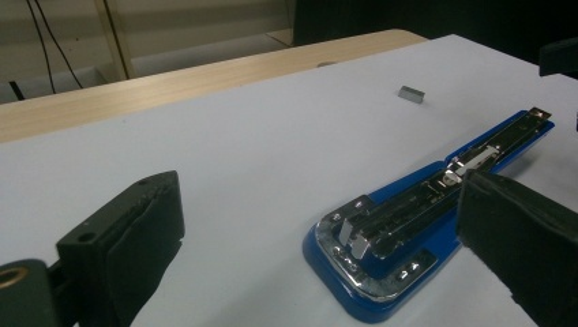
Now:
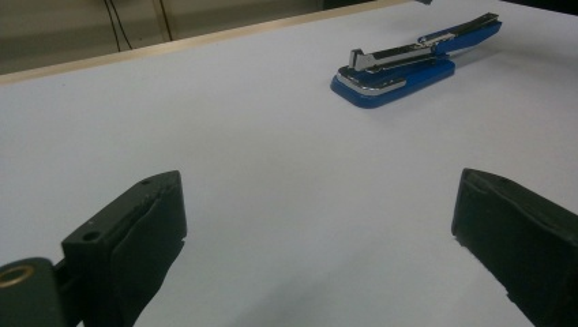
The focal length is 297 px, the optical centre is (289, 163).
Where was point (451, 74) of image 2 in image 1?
hidden
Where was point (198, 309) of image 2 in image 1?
out of view
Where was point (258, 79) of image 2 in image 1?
hidden
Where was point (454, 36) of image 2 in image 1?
[497, 152]
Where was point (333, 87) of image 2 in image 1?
[306, 258]
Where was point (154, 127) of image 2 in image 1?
out of view
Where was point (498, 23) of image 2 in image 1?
[550, 125]
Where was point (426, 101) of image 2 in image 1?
[466, 294]
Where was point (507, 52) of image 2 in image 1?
[549, 158]
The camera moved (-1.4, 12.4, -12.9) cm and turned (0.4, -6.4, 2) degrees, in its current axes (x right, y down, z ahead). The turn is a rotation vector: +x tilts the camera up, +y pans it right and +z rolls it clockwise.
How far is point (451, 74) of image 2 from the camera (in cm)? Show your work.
In image 1: hidden, so can't triangulate
Depth by eye ≈ 30.7 cm
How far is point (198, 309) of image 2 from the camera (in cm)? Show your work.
In image 1: out of view, so can't triangulate
Depth by eye ≈ 13.7 cm
